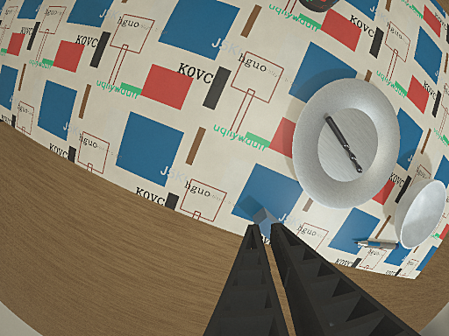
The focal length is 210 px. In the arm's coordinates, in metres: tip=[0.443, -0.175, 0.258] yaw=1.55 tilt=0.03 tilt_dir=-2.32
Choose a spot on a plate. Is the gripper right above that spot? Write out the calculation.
Plate: pixel (363, 137)
Going straight down, the gripper lands at: (242, 157)
Offset right in the picture ~ 0.182 m
Offset up in the picture ~ 0.031 m
Picture right, in the arm's axes = (cos(yaw), sin(yaw)) = (cos(1.55), sin(1.55)) = (0.021, 1.000)
Picture up, in the arm's axes = (-sin(yaw), cos(yaw)) = (-1.000, 0.021)
Move = offset right * picture right + offset up * picture up = 0.182 * (0.021, 1.000) + 0.031 * (-1.000, 0.021) = (-0.027, 0.183) m
Goal = tip + move = (0.443, -0.175) + (-0.027, 0.183) = (0.416, 0.008) m
Distance to move = sqrt((-0.027)**2 + 0.183**2) = 0.185 m
Lined up (within 0.02 m)? 0.185 >= 0.02, so no
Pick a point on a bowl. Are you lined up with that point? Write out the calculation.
Bowl: pixel (419, 212)
Going straight down, the gripper lands at: (242, 157)
Offset right in the picture ~ 0.373 m
Offset up in the picture ~ -0.111 m
Picture right, in the arm's axes = (cos(yaw), sin(yaw)) = (cos(1.55), sin(1.55)) = (0.021, 1.000)
Picture up, in the arm's axes = (-sin(yaw), cos(yaw)) = (-1.000, 0.021)
Move = offset right * picture right + offset up * picture up = 0.373 * (0.021, 1.000) + (-0.111) * (-1.000, 0.021) = (0.119, 0.371) m
Goal = tip + move = (0.443, -0.175) + (0.119, 0.371) = (0.562, 0.196) m
Distance to move = sqrt(0.119**2 + 0.371**2) = 0.390 m
Lined up (within 0.02 m)? 0.390 >= 0.02, so no
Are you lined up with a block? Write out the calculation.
Block: pixel (265, 221)
Going straight down, the gripper lands at: (242, 157)
Offset right in the picture ~ 0.029 m
Offset up in the picture ~ -0.080 m
Picture right, in the arm's axes = (cos(yaw), sin(yaw)) = (cos(1.55), sin(1.55)) = (0.021, 1.000)
Picture up, in the arm's axes = (-sin(yaw), cos(yaw)) = (-1.000, 0.021)
Move = offset right * picture right + offset up * picture up = 0.029 * (0.021, 1.000) + (-0.080) * (-1.000, 0.021) = (0.081, 0.027) m
Goal = tip + move = (0.443, -0.175) + (0.081, 0.027) = (0.524, -0.148) m
Distance to move = sqrt(0.081**2 + 0.027**2) = 0.085 m
Lined up (within 0.02 m)? 0.085 >= 0.02, so no
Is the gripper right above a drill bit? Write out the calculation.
Drill bit: pixel (343, 142)
Going straight down, the gripper lands at: (242, 157)
Offset right in the picture ~ 0.139 m
Offset up in the picture ~ 0.025 m
Picture right, in the arm's axes = (cos(yaw), sin(yaw)) = (cos(1.55), sin(1.55)) = (0.021, 1.000)
Picture up, in the arm's axes = (-sin(yaw), cos(yaw)) = (-1.000, 0.021)
Move = offset right * picture right + offset up * picture up = 0.139 * (0.021, 1.000) + 0.025 * (-1.000, 0.021) = (-0.022, 0.140) m
Goal = tip + move = (0.443, -0.175) + (-0.022, 0.140) = (0.421, -0.035) m
Distance to move = sqrt((-0.022)**2 + 0.140**2) = 0.142 m
Lined up (within 0.02 m)? 0.142 >= 0.02, so no
